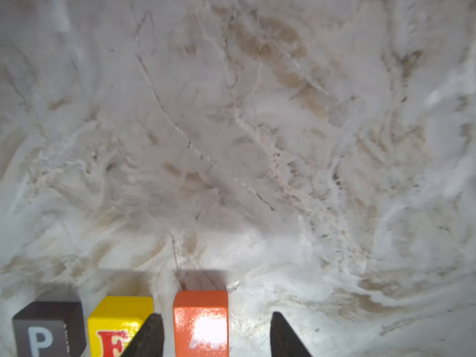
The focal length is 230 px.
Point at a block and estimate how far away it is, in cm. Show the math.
Position in the image: (200, 306)
Opposite edges: (174, 325), (227, 325)
Apparent size = 227 - 174 = 53 px
Actual size: about 2.8 cm
Distance = focal length * actual size / apparent size = 230 * 2.8 / 53 = 12.2 cm
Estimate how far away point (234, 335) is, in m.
0.137
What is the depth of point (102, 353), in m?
0.119
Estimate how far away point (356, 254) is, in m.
0.127
